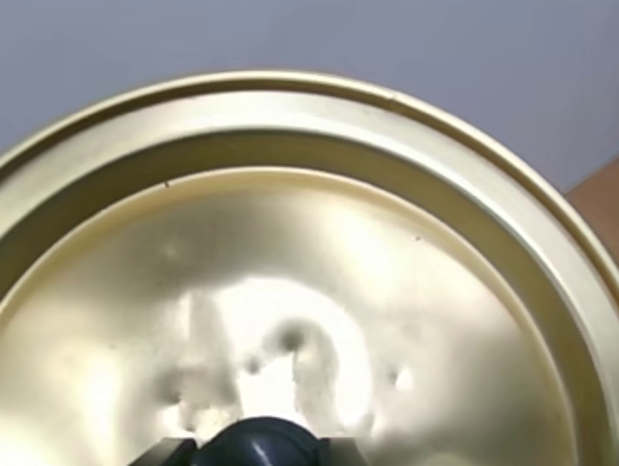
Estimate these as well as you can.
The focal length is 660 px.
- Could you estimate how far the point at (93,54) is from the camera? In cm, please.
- I'd say 34.1 cm.
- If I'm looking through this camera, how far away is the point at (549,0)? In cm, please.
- Roughly 49.3 cm from the viewpoint.
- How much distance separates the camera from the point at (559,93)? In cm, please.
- Its depth is about 54.7 cm.
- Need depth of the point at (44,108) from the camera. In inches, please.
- Close to 13.4 in.
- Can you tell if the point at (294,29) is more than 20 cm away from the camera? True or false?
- true
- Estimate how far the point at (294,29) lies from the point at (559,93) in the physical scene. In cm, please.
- roughly 26.3 cm
